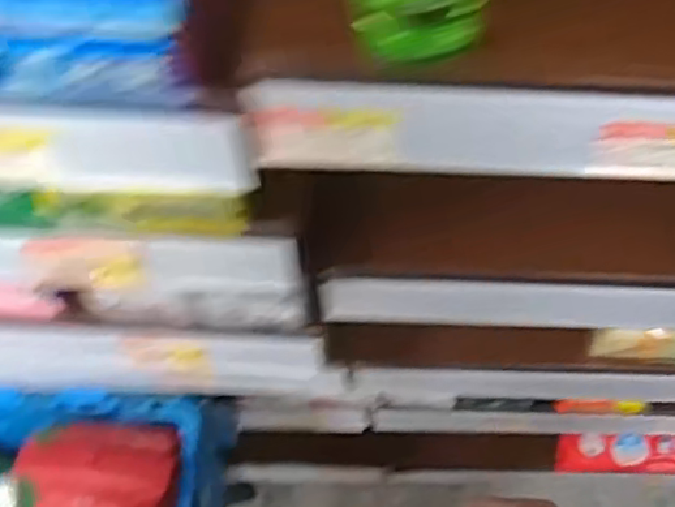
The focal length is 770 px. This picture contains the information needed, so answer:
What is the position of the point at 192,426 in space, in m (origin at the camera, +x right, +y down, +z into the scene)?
(-0.159, 0.194, 0.872)

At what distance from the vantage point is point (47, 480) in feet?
2.75

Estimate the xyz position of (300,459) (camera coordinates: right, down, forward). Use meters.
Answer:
(-0.071, 0.402, 1.493)

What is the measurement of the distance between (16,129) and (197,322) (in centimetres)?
29.4

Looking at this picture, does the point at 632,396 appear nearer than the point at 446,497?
Yes

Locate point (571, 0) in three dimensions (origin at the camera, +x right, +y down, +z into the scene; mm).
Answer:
(157, -168, 518)

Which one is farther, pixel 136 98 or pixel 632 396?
pixel 632 396

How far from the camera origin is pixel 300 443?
4.974 feet

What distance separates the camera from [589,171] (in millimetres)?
365

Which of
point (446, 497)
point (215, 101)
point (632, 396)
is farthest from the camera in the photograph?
point (446, 497)

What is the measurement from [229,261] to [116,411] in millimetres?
413

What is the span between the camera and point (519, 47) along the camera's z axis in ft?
1.79

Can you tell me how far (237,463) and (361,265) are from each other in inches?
39.72

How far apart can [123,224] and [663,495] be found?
52.61 inches

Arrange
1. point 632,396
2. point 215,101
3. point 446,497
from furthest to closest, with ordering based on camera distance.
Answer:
point 446,497, point 632,396, point 215,101

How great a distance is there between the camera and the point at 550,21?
53.0 cm

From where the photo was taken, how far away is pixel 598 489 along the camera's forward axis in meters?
1.49

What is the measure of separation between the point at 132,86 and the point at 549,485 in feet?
4.30

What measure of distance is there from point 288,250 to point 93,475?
0.45 metres

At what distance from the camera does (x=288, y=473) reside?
4.921ft

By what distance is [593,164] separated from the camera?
0.36 m

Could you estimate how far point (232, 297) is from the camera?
0.63 m
